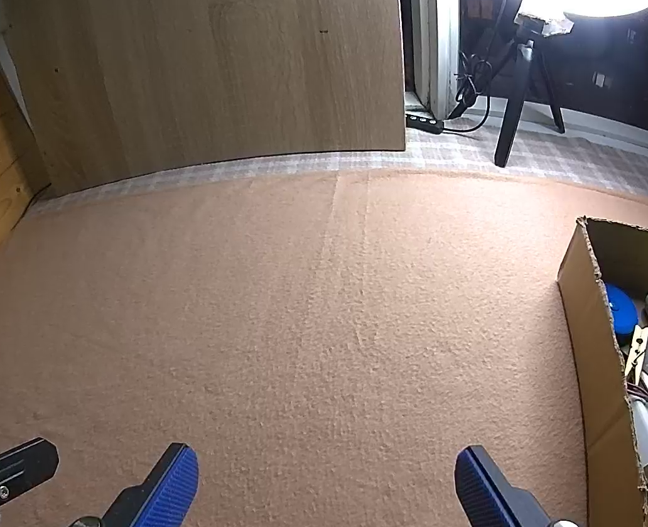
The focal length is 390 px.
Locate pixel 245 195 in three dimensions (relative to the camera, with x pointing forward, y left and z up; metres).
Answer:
(0.420, 0.085, 0.077)

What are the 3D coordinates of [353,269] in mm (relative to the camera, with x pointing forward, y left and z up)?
(315, -24, -4)

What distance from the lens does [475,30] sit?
436 mm

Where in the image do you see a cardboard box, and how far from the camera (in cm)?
(589, 412), 18.9 cm

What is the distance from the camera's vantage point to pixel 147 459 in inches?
8.53

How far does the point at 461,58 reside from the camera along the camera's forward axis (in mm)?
448

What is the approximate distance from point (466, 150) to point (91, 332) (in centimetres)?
45.9

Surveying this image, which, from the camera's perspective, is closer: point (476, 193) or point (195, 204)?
point (476, 193)

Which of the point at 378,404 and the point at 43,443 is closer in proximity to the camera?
the point at 43,443

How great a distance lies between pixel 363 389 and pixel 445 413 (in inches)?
2.18

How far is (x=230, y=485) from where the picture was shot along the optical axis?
0.201 metres

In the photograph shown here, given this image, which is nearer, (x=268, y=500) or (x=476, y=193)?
(x=268, y=500)

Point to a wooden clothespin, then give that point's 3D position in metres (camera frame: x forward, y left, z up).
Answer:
[637,352], at (0.198, -0.217, -0.048)

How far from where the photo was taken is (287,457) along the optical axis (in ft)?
0.690

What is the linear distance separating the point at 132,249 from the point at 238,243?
0.130 m

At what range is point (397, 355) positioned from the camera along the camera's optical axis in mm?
253

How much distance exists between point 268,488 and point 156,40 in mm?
501

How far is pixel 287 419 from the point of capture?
22.9 cm

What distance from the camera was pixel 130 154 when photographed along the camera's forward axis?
19.58 inches
